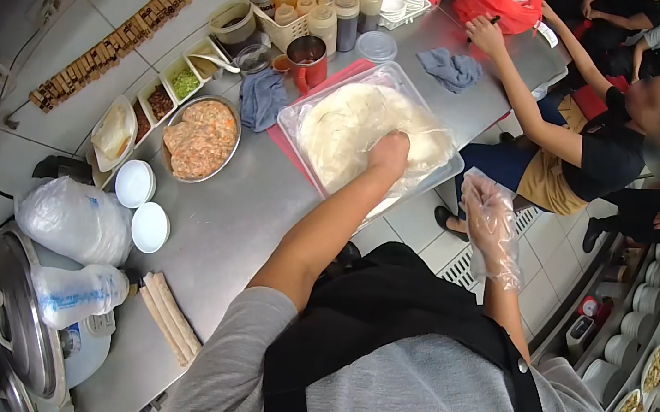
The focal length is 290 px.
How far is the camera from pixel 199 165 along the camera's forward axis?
54.1 cm

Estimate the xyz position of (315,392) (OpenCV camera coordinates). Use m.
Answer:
(-0.013, 0.123, 0.160)

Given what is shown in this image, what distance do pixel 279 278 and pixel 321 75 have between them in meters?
0.481

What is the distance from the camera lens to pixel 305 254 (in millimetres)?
329

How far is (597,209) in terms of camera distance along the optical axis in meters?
1.355

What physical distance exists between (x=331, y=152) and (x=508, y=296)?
0.416m

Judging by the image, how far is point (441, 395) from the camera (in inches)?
6.38

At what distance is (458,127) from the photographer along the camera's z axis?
616mm

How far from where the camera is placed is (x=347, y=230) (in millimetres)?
397

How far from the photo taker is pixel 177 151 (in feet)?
1.643

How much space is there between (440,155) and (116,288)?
0.738 m

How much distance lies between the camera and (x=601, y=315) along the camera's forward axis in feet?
2.989

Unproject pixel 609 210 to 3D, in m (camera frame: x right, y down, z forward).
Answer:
(1.978, -0.038, 1.285)

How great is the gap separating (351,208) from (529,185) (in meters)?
0.832

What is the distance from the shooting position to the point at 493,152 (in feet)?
4.776

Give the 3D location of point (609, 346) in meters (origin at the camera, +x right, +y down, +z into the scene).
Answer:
(1.371, 0.662, 0.744)

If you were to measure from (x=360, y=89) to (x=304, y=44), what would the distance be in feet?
0.515
